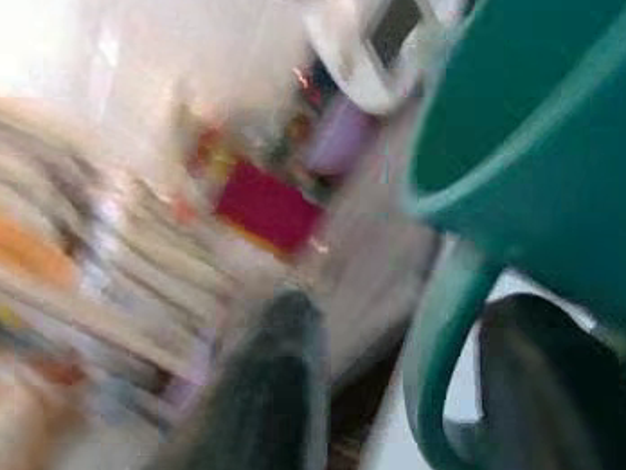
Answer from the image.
In this image, the depth of the spot at pixel [583, 400] is roughly 2.6 inches.
In this image, the depth of the spot at pixel [94, 8] is roughly 42.9 inches.
In this image, the depth of the spot at pixel [268, 433] is roughly 2.8 inches.
In this image, the depth of the spot at pixel [596, 153] is roughly 2.4 inches.
In this image, the depth of the spot at pixel [484, 170] is roughly 2.8 inches.
In this image, the depth of the spot at pixel [123, 29] is roughly 43.4 inches.
